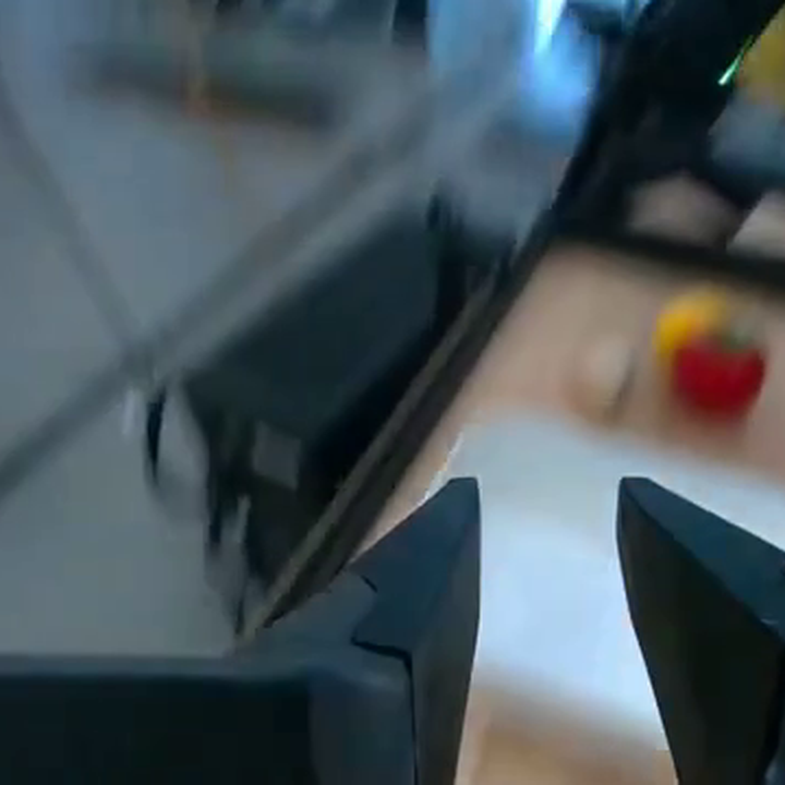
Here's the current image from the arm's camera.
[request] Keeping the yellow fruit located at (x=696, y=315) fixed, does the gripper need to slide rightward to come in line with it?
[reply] yes
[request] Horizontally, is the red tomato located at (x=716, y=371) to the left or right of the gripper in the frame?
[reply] right
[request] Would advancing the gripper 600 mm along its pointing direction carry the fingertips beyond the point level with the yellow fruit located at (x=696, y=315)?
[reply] yes
